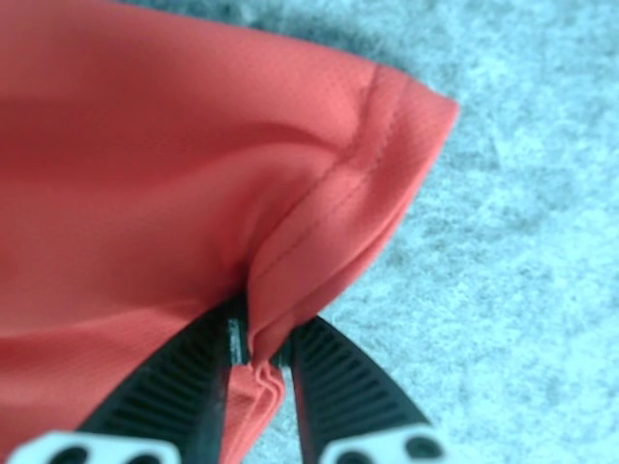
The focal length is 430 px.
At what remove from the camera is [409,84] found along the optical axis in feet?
0.317

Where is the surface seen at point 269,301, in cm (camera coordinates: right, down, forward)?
(-1.2, 1.7, 11.0)

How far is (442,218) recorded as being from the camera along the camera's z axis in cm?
10.8

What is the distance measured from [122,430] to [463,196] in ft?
0.288

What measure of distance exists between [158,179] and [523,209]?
0.088 m

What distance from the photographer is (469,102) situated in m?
0.101

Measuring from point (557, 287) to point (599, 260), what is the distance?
0.012 metres

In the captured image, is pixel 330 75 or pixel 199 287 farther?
pixel 199 287

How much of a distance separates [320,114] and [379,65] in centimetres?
1.7

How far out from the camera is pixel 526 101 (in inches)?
3.95

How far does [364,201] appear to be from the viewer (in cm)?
10.1

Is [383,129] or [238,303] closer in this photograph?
[383,129]

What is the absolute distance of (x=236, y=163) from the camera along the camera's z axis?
0.102m

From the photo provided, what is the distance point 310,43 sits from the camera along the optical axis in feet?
0.315

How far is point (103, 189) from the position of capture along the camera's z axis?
0.343 ft

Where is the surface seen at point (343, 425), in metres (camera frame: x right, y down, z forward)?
(0.005, 0.037, 0.083)

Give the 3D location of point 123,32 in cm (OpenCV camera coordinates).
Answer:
(-4.1, -4.2, 9.3)

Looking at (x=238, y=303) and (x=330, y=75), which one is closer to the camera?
(x=330, y=75)

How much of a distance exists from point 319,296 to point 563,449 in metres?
0.087

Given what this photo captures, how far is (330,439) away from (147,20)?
92 mm

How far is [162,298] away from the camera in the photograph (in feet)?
0.386
